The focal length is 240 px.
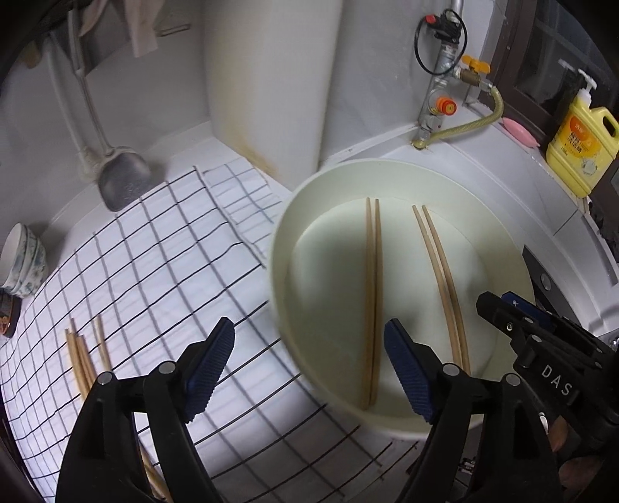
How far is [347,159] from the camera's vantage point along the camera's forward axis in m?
0.33

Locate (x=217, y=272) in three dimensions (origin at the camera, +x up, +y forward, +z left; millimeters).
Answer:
(-15, 253, 103)

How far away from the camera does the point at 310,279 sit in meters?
0.23

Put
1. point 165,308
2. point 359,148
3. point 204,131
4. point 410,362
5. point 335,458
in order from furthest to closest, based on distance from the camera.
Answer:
point 204,131
point 359,148
point 165,308
point 335,458
point 410,362

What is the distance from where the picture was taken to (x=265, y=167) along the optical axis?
0.34m

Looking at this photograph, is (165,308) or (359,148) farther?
(359,148)

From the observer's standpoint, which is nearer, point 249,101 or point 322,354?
point 322,354

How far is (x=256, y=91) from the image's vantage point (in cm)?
24.5

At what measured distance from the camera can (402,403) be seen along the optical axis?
17.3cm

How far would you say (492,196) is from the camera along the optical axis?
37.7cm

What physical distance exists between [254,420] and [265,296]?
0.418ft

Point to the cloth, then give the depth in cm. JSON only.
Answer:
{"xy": [155, 252], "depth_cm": 26.2}

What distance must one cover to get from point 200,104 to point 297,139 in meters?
0.26

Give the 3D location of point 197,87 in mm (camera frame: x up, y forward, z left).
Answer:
(311, 313, 203)

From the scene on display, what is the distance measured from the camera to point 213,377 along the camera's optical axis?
0.271 ft

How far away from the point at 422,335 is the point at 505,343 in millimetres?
112

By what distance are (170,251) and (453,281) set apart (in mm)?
348

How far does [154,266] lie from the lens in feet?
0.83
